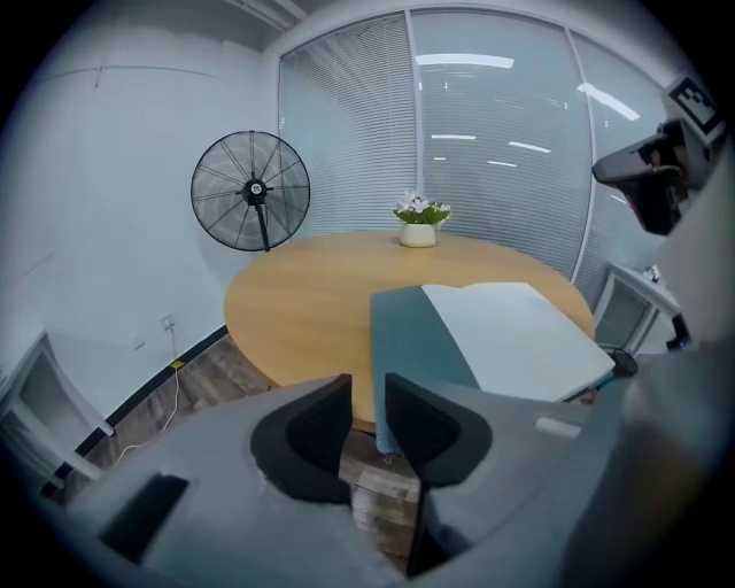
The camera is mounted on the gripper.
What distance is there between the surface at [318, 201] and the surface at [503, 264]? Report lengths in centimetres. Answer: about 118.9 centimetres
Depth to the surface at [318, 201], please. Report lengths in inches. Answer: about 45.1 inches
